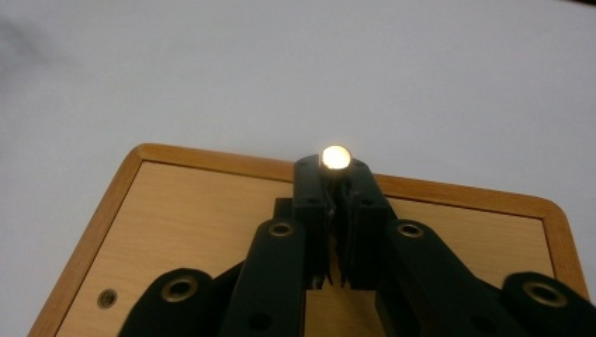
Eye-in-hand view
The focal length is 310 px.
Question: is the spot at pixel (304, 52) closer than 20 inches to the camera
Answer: Yes.

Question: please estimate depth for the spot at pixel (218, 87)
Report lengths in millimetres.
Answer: 228 millimetres.

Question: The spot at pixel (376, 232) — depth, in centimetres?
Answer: 7.5 centimetres.

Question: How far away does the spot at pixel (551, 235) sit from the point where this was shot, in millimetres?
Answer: 90 millimetres.

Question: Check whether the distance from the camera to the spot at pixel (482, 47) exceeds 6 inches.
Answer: Yes.

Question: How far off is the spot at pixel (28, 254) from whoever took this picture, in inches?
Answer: 6.0 inches.

